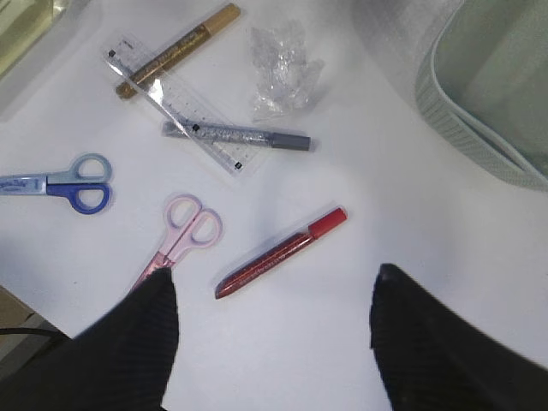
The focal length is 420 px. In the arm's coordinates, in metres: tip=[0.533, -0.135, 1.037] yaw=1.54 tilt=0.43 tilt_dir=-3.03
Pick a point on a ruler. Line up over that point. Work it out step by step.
Ruler: at (233, 145)
Spot straight below the gripper: (284, 216)
Error right in the image ≈ -0.045 m
Error up in the image ≈ 0.063 m
Image right, in the arm's axes = (cos(yaw), sin(yaw)) = (cos(1.54), sin(1.54)) = (0.031, 1.000)
Image up, in the arm's axes = (-sin(yaw), cos(yaw)) = (-1.000, 0.031)
Move = error right × image right + error up × image up = -0.045 × (0.031, 1.000) + 0.063 × (-1.000, 0.031) = (-0.064, -0.043) m
New position = tip + move = (0.533, -0.135) + (-0.064, -0.043) = (0.469, -0.178) m
Distance to move = √((-0.064)² + (-0.043)²) = 0.077 m
Already lined up (within 0.02 m)? 0.077 ≥ 0.02, so no
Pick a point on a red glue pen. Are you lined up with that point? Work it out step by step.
Red glue pen: at (320, 227)
Spot straight below the gripper: (284, 216)
Error right in the image ≈ 0.031 m
Error up in the image ≈ -0.009 m
Image right, in the arm's axes = (cos(yaw), sin(yaw)) = (cos(1.54), sin(1.54)) = (0.031, 1.000)
Image up, in the arm's axes = (-sin(yaw), cos(yaw)) = (-1.000, 0.031)
Move = error right × image right + error up × image up = 0.031 × (0.031, 1.000) + (-0.009) × (-1.000, 0.031) = (0.010, 0.031) m
New position = tip + move = (0.533, -0.135) + (0.010, 0.031) = (0.543, -0.104) m
Distance to move = √(0.010² + 0.031²) = 0.033 m
Lined up (within 0.02 m)? 0.033 ≥ 0.02, so no
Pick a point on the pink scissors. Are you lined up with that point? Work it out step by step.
Pink scissors: at (180, 241)
Spot straight below the gripper: (284, 216)
Error right in the image ≈ -0.091 m
Error up in the image ≈ -0.022 m
Image right, in the arm's axes = (cos(yaw), sin(yaw)) = (cos(1.54), sin(1.54)) = (0.031, 1.000)
Image up, in the arm's axes = (-sin(yaw), cos(yaw)) = (-1.000, 0.031)
Move = error right × image right + error up × image up = -0.091 × (0.031, 1.000) + (-0.022) × (-1.000, 0.031) = (0.019, -0.092) m
New position = tip + move = (0.533, -0.135) + (0.019, -0.092) = (0.552, -0.227) m
Distance to move = √(0.019² + (-0.092)²) = 0.094 m
Lined up (within 0.02 m)? 0.094 ≥ 0.02, so no
